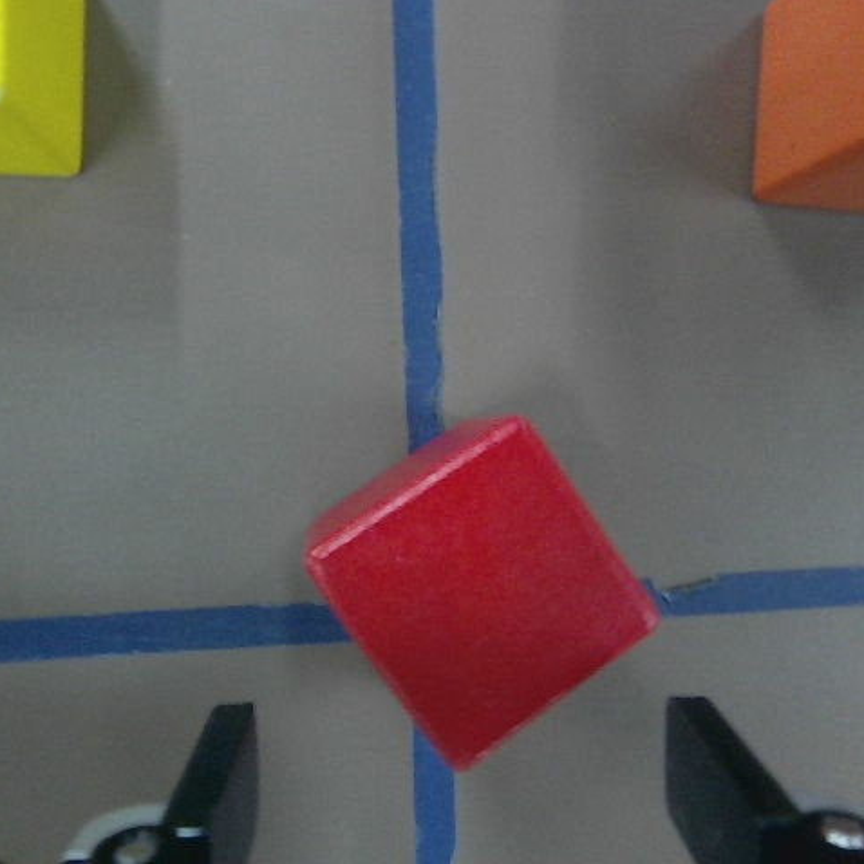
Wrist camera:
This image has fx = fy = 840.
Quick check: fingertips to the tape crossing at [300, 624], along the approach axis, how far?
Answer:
~4 centimetres
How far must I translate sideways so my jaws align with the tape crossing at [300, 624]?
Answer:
3 centimetres to the left
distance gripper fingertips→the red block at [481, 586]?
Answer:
~3 centimetres
